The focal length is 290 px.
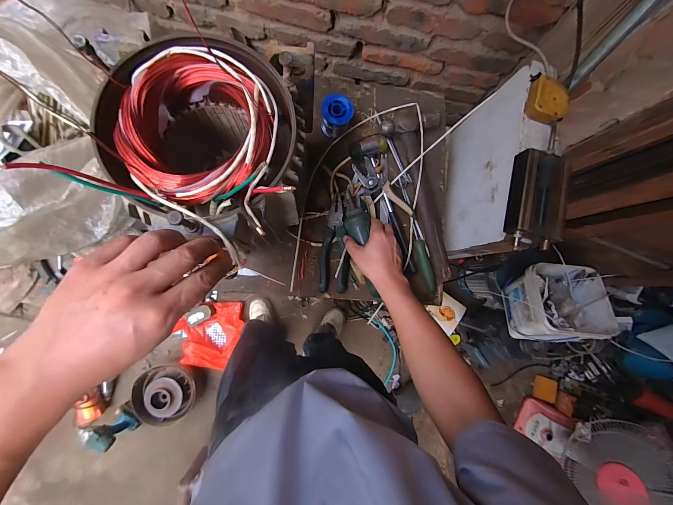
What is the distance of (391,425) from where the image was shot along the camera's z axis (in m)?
0.428

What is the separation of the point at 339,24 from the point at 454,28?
0.275 meters

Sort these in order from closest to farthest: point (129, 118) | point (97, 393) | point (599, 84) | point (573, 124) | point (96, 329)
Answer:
1. point (96, 329)
2. point (129, 118)
3. point (599, 84)
4. point (573, 124)
5. point (97, 393)

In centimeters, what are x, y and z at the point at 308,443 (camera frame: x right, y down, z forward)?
(-3.1, 21.2, 31.6)

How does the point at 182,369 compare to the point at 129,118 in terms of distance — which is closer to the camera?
the point at 129,118

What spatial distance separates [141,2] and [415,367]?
1028mm

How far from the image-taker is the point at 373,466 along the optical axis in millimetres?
264

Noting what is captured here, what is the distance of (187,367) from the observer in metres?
1.213

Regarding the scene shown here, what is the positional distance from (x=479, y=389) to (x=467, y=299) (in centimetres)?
98.2

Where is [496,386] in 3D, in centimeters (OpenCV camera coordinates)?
(76.1, 63.6, 135.5)

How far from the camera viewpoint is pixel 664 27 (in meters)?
0.457

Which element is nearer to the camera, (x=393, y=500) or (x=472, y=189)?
(x=393, y=500)

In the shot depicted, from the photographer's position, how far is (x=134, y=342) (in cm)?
20.5

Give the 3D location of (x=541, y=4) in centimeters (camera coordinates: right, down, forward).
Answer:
(42.8, -51.7, 59.7)

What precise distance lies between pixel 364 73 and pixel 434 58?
0.633 ft

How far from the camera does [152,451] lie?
1.270 metres

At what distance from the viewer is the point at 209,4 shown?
69.5cm

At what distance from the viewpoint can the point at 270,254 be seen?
22.61 inches

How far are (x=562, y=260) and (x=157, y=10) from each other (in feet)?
4.326

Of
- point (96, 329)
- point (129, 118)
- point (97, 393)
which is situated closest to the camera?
point (96, 329)

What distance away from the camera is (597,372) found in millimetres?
1241

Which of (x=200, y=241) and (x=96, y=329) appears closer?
(x=96, y=329)

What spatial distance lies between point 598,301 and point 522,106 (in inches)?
26.77
